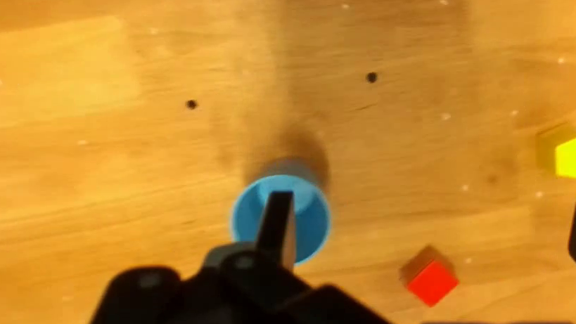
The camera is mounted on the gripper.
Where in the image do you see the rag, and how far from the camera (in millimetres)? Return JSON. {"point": null, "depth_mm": null}
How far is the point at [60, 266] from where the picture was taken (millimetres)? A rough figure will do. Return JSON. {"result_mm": 550}
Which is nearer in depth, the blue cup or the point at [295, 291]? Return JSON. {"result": "point at [295, 291]"}
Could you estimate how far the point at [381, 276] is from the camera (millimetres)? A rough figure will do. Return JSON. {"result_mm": 529}
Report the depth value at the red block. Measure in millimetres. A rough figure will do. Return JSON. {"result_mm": 510}
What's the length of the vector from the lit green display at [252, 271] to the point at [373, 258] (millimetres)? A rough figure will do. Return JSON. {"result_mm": null}
